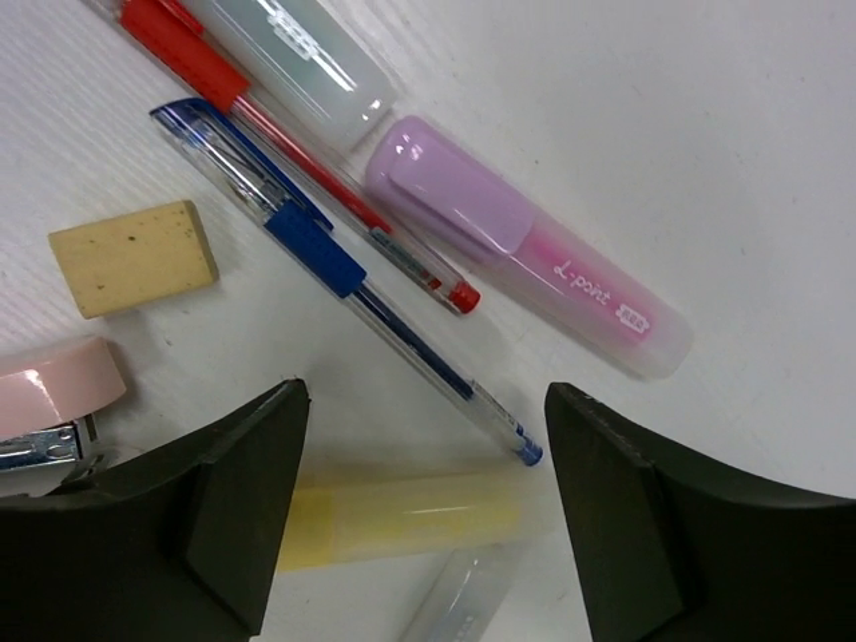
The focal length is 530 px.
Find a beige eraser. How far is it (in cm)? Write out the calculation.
Location: (126, 261)
Edges: (64, 277), (206, 241)
Span in pixels = √((206 - 64)² + (277 - 241)²) = 146 px
Physical span ≈ 3.3 cm
Depth = focal length × physical span / span in pixels = 530 × 3.3 / 146 = 12.0 cm
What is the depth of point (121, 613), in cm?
6.5
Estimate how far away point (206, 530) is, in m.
0.08
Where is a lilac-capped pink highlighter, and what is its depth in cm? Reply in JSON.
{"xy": [430, 181], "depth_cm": 13.4}
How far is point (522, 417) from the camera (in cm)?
17.5
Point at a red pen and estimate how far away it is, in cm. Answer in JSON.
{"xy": [165, 27], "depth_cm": 11.9}
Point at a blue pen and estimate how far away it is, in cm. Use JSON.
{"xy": [201, 133], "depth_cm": 13.0}
